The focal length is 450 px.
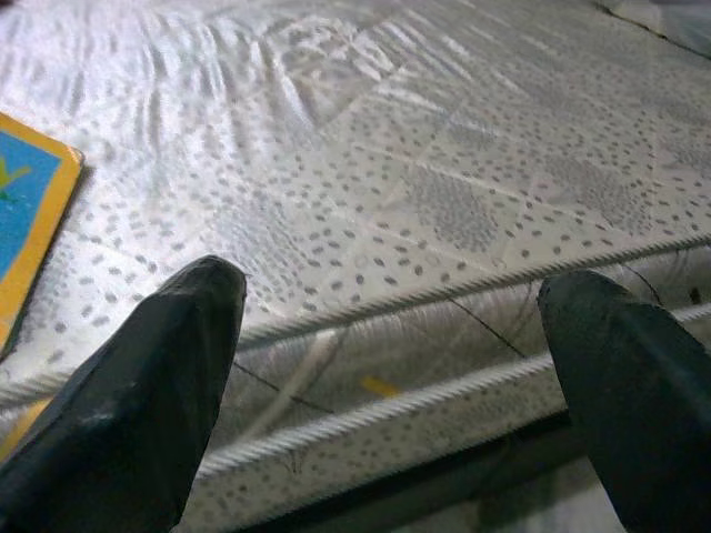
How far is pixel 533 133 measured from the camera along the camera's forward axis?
47.6 cm

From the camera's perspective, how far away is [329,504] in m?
0.395

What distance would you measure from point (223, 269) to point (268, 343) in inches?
6.87

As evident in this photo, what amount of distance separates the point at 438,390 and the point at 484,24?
0.662 metres

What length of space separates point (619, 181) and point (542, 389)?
0.208 m

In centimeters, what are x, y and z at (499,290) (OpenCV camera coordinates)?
(9.8, 1.9, 31.0)

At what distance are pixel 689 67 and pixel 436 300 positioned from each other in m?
0.695

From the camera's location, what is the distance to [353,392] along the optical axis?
0.944ft

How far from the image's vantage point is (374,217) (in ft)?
1.151

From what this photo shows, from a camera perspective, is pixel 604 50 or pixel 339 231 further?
pixel 604 50

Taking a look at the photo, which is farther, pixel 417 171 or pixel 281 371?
pixel 417 171

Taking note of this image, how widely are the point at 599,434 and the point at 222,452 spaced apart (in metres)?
0.239

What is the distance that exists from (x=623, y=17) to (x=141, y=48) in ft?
2.818

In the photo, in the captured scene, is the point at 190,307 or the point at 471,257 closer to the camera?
the point at 190,307

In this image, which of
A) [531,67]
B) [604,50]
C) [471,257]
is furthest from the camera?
[604,50]

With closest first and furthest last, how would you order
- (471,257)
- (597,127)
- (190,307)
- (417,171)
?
(190,307) < (471,257) < (417,171) < (597,127)

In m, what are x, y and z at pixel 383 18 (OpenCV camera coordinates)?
(0.044, -0.385, 0.714)

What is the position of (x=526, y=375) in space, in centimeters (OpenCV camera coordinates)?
(12.7, 8.5, 33.8)

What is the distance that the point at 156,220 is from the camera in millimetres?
328

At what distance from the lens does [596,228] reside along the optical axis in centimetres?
36.8

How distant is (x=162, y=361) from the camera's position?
63 millimetres

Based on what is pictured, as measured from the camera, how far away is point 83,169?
14.37 inches

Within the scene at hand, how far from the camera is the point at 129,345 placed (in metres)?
0.064
